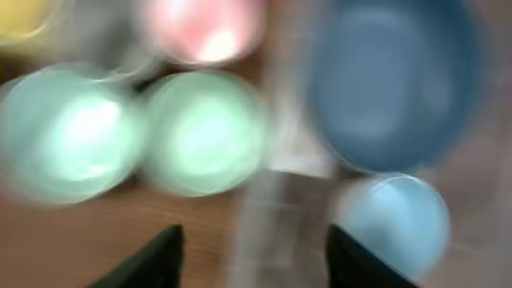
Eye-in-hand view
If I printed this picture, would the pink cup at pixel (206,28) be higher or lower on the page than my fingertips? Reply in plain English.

In the picture, the pink cup at pixel (206,28) appears higher than the fingertips.

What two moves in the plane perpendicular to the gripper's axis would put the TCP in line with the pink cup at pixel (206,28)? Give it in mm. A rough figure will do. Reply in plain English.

To line the gripper up with the pink cup at pixel (206,28) in its own frame, it should move 44 mm left and 64 mm up.

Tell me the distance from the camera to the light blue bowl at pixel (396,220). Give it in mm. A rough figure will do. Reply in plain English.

The light blue bowl at pixel (396,220) sits 333 mm from the camera.

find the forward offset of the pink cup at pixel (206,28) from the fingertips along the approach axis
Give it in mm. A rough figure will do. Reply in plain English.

Depth-wise, along the approach, the pink cup at pixel (206,28) lies in front of the fingers by 179 mm.

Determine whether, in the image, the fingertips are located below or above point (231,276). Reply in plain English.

The fingertips appear above point (231,276) in the image.

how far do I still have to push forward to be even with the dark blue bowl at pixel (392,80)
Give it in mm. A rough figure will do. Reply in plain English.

The approach depth from the fingertips to the dark blue bowl at pixel (392,80) is about 249 mm.

